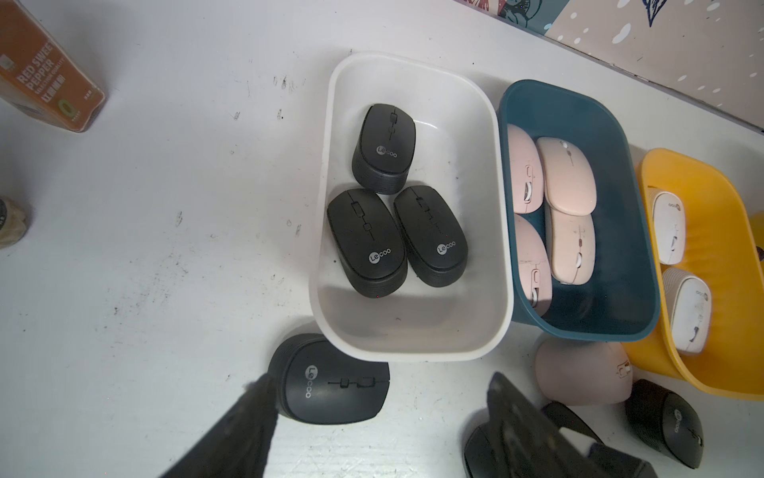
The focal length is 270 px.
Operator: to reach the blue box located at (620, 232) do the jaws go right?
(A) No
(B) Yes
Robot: B
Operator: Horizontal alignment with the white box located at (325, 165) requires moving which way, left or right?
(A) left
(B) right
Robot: A
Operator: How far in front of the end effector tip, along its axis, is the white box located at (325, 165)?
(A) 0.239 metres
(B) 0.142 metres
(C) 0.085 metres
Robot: B
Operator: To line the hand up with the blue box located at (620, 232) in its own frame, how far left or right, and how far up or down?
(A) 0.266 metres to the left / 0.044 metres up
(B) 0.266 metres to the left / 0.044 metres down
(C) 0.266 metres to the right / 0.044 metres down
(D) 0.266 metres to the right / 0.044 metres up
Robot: C
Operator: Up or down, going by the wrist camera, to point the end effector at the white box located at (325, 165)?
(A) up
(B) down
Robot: A
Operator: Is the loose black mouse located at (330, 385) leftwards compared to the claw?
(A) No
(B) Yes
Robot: B
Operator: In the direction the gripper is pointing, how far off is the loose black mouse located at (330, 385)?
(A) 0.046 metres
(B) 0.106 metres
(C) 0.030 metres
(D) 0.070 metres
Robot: D
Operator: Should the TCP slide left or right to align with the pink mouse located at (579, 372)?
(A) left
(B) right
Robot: B
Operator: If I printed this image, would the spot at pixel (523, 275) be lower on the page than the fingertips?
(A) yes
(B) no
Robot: B
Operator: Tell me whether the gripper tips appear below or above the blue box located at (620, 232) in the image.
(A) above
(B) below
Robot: B
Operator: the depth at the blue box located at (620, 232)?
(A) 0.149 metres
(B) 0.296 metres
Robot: B
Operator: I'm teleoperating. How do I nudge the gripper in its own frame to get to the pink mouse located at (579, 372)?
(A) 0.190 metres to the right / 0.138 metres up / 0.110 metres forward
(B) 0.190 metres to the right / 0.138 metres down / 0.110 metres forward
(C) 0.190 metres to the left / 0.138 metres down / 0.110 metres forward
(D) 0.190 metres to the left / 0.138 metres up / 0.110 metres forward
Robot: B
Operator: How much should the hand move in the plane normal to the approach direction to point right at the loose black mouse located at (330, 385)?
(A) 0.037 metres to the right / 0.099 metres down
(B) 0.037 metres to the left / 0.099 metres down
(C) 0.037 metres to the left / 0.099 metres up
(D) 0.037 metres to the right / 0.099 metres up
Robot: B
